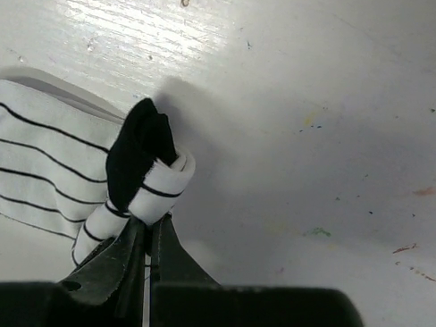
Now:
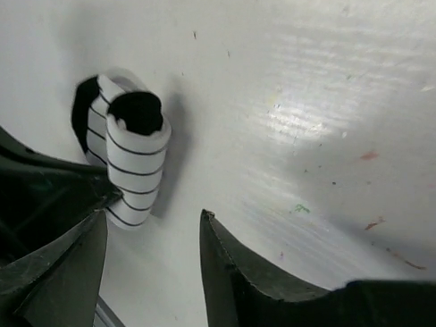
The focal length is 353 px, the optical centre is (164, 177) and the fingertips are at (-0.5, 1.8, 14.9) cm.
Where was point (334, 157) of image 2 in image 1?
[380, 189]
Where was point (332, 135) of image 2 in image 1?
[385, 168]
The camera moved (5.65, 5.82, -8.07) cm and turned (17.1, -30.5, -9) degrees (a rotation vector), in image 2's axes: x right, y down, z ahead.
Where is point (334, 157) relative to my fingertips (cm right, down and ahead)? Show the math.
Match in image 1: (380, 189)
Lens distortion: small
Corrected for the turn = (380, 189) rotated by (-17.1, 30.5, 9) degrees = (871, 459)
Parallax in x = 871 - 334 = 537 px
Pixels from centre = 871 - 164 = 707 px
Depth = (focal length * move right - pixels from centre * move ahead) / parallax = (353 * 5.65 - 707 * (-8.07)) / 537 = (1994.45 - (-5705.49)) / 537 = 7699.94 / 537 = 14.3 cm
Right of the camera = (x - centre x) * depth / focal length = (334 - 164) * 14.3 / 353 = 6.9 cm
Down from the camera = (y - centre y) * depth / focal length = (157 - 177) * 14.3 / 353 = -0.8 cm
Offset = (right, down, depth) - fingertips = (6.9, -0.8, 14.3) - (-0.5, 1.8, 14.9) = (7.4, -2.6, -0.6) cm
Between the fingers? no
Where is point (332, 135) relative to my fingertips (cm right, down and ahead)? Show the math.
Match in image 1: (385, 168)
Lens distortion: small
Corrected for the turn = (385, 168) rotated by (-17.1, 30.5, 9) degrees = (879, 416)
Parallax in x = 879 - 332 = 547 px
Pixels from centre = 879 - 164 = 715 px
Depth = (focal length * move right - pixels from centre * move ahead) / parallax = (353 * 5.65 - 715 * (-8.07)) / 547 = (1994.45 - (-5770.05)) / 547 = 7764.5 / 547 = 14.2 cm
Right of the camera = (x - centre x) * depth / focal length = (332 - 164) * 14.2 / 353 = 6.8 cm
Down from the camera = (y - centre y) * depth / focal length = (135 - 177) * 14.2 / 353 = -1.7 cm
Offset = (right, down, depth) - fingertips = (6.8, -1.7, 14.2) - (-0.5, 1.8, 14.9) = (7.3, -3.5, -0.7) cm
Between the fingers? no
